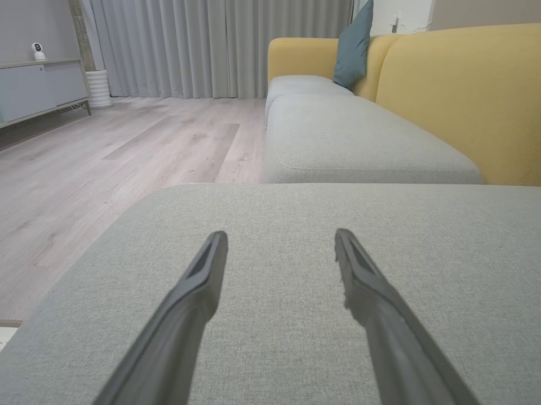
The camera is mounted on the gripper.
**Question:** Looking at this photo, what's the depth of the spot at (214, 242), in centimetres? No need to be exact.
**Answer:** Approximately 9 cm.

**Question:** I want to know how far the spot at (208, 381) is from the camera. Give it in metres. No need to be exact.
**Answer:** Approximately 0.20 m.

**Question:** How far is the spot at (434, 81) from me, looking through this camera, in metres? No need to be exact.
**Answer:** Approximately 0.99 m.

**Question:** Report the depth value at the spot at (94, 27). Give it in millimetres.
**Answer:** Approximately 3309 mm.

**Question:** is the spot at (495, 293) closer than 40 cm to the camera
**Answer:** Yes.

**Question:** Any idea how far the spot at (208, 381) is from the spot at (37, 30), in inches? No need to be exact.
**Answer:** Approximately 134 in.

